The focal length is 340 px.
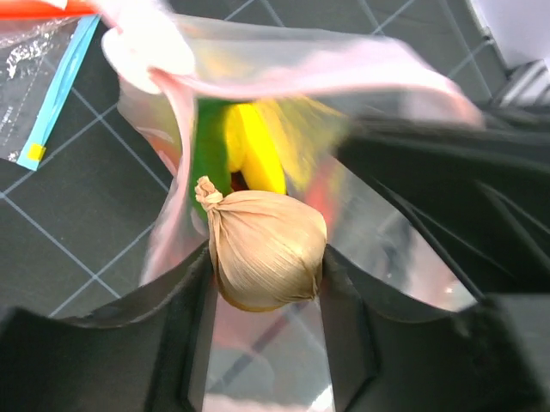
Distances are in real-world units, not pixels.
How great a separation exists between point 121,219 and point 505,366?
0.344 m

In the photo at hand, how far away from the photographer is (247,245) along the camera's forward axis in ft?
0.399

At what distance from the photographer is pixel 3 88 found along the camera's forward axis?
0.285 metres

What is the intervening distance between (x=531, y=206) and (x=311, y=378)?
405 mm

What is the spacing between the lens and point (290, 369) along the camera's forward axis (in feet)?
1.342

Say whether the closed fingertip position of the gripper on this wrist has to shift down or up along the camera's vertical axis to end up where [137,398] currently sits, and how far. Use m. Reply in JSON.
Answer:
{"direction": "down", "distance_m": 0.018}

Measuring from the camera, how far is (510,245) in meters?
0.090

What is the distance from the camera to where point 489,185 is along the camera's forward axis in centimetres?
7.9

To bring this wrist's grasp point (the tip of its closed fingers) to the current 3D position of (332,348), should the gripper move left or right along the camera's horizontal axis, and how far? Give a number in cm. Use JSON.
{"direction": "right", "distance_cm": 2.2}

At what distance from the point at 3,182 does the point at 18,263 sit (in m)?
0.075

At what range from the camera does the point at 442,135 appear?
0.260 feet

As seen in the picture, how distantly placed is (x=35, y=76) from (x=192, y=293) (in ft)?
0.997

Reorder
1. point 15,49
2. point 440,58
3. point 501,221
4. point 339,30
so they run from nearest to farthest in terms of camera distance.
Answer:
point 501,221 → point 15,49 → point 339,30 → point 440,58

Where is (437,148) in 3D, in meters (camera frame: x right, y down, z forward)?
(0.038, -0.014, 0.078)

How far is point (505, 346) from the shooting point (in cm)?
3.5

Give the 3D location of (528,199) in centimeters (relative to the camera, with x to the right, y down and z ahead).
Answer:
(5.8, -0.2, 7.6)

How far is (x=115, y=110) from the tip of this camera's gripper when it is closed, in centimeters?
25.1

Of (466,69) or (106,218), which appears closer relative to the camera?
(106,218)

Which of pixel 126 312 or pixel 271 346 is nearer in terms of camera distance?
pixel 126 312

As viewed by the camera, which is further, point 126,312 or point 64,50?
point 64,50

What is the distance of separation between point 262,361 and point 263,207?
0.325m

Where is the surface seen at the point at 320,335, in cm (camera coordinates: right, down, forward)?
(5.5, 15.8, 41.7)

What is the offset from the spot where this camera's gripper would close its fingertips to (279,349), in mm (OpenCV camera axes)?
(8, 151, 252)

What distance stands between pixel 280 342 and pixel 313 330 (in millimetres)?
43

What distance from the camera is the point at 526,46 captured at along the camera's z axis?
49.1 cm

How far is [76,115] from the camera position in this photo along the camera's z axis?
0.307m

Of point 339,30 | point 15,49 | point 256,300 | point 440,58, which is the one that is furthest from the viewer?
point 440,58
